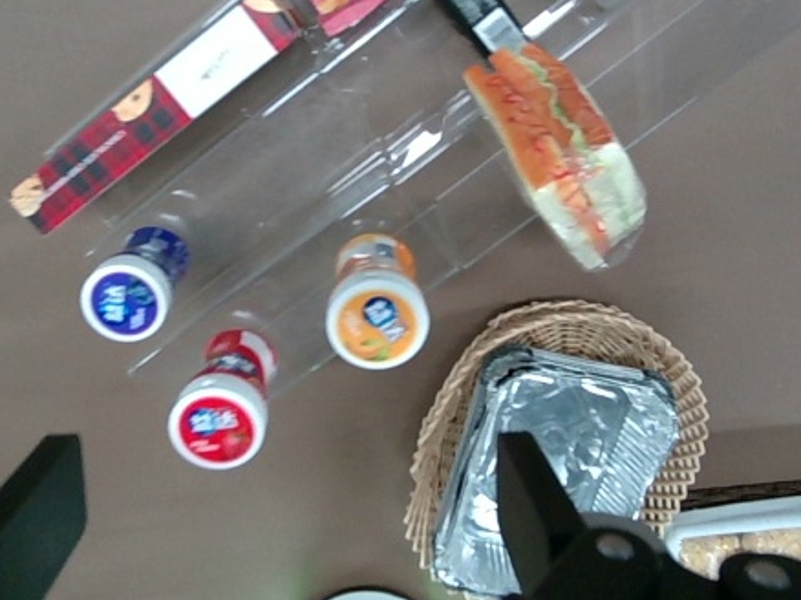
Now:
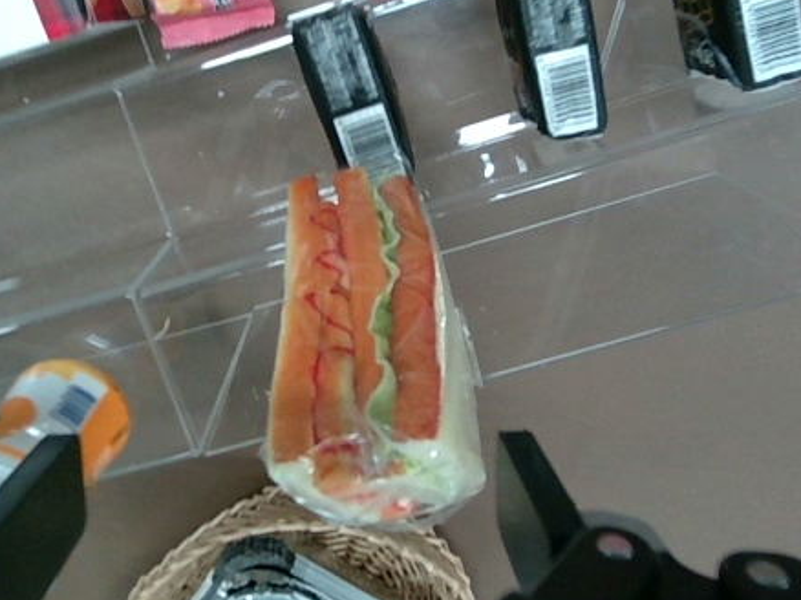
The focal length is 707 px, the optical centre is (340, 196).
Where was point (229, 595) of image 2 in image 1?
[498, 386]
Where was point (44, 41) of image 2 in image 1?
[274, 53]
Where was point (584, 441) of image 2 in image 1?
[707, 208]
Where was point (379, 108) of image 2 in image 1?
[499, 10]
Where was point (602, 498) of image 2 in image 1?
[736, 246]
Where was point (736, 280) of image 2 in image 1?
[775, 49]
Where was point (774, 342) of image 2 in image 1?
out of view
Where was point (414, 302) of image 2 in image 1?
[572, 96]
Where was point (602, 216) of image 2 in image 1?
[660, 40]
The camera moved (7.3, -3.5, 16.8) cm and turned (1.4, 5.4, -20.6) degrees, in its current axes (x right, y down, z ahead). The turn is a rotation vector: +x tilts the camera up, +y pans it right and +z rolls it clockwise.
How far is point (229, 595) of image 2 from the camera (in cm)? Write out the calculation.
In image 1: (498, 386)
Lens distortion: small
Corrected for the turn = (498, 386) rotated by (-1.4, -5.4, 20.6) degrees = (352, 434)
Parallax in y = 434 - 595 = -161 px
Pixels from centre = 434 - 196 = 238 px
Depth = (focal length × move down - pixels from centre × move ahead) / parallax = (707 × (-3.5) - 238 × 16.8) / (-161) = (-2474.5 - 3998.4) / (-161) = -6472.9 / (-161) = 40.2 cm
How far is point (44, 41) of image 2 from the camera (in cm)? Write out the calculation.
In image 1: (274, 53)
Lens distortion: small
Corrected for the turn = (274, 53) rotated by (-1.4, -5.4, 20.6) degrees = (260, 43)
Parallax in x = 260 - 44 = 216 px
Pixels from centre = 260 - 340 = -80 px
Depth = (focal length × move right - pixels from centre × move ahead) / parallax = (707 × 7.3 - (-80) × 16.8) / 216 = (5161.1 - (-1344)) / 216 = 6505.1 / 216 = 30.1 cm
